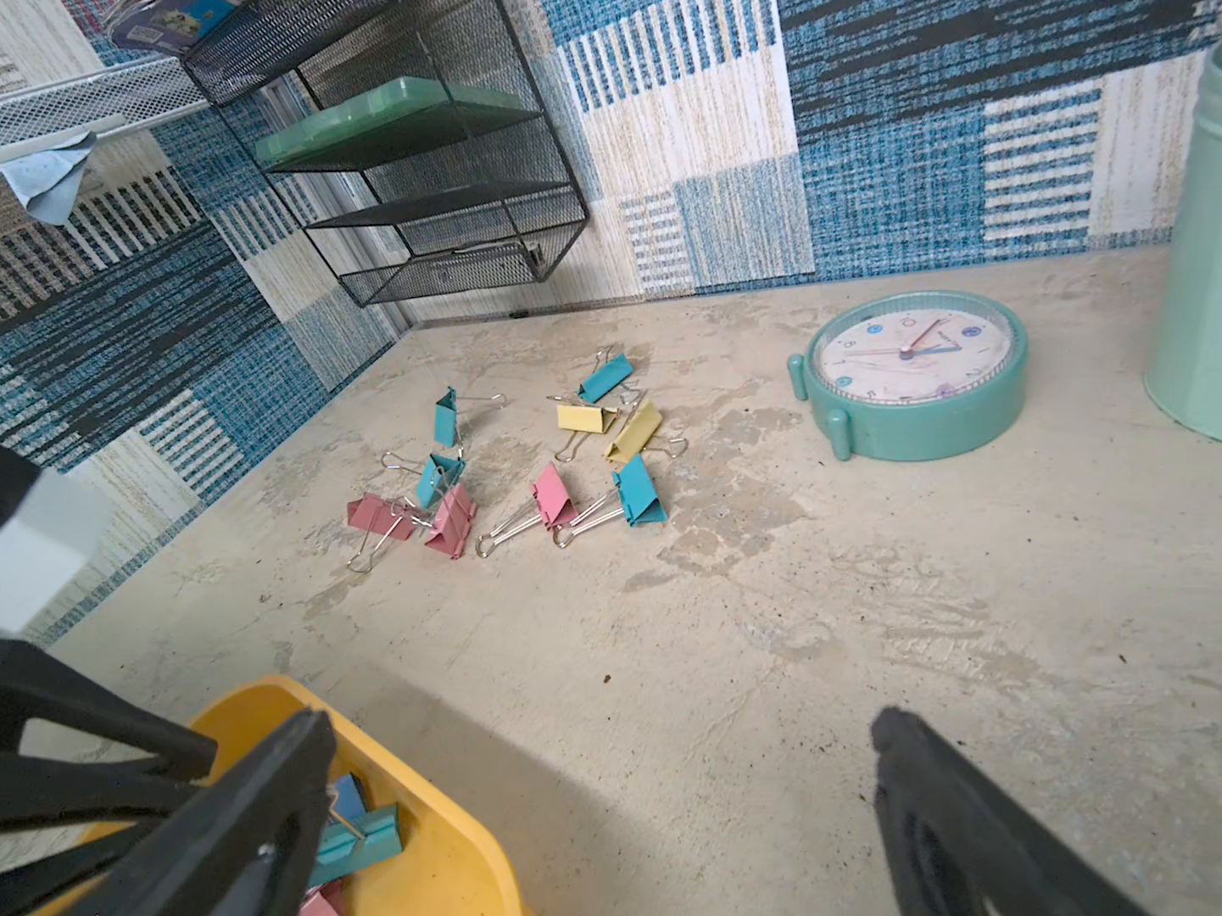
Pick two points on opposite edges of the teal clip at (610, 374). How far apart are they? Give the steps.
Physical span ≈ 5.6 cm
Endpoints: (581, 398), (629, 360)
Apparent span = √((629 - 581)² + (398 - 360)²) = 61 px
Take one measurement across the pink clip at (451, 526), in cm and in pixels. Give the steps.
Physical span ≈ 4.9 cm
Endpoints: (442, 550), (466, 490)
Apparent span = √((466 - 442)² + (550 - 490)²) = 65 px
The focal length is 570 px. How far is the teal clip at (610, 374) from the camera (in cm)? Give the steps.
Distance = focal length · physical span / apparent span = 570 · 5.6 / 61 = 52.3 cm
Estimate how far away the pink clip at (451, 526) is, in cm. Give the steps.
Distance = focal length · physical span / apparent span = 570 · 4.9 / 65 = 43.0 cm
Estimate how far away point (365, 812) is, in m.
0.286
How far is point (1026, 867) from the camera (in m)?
0.063
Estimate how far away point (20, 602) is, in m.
0.158
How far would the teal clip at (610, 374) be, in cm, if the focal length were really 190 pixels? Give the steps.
Distance = focal length · physical span / apparent span = 190 · 5.6 / 61 = 17.4 cm
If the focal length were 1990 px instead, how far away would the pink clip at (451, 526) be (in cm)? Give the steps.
Distance = focal length · physical span / apparent span = 1990 · 4.9 / 65 = 150.0 cm
